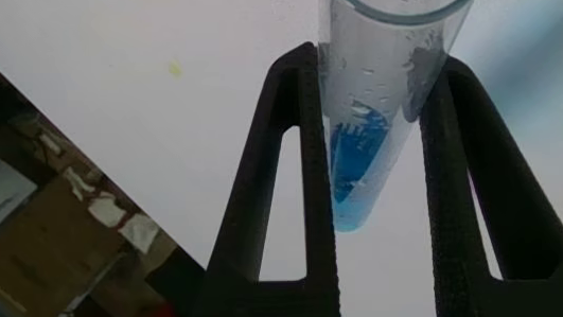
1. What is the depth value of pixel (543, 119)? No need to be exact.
9 inches
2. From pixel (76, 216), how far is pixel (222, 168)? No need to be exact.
86 inches
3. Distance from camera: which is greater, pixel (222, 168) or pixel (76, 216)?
pixel (76, 216)
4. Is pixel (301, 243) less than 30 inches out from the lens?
yes
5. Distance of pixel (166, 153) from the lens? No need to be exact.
15 inches
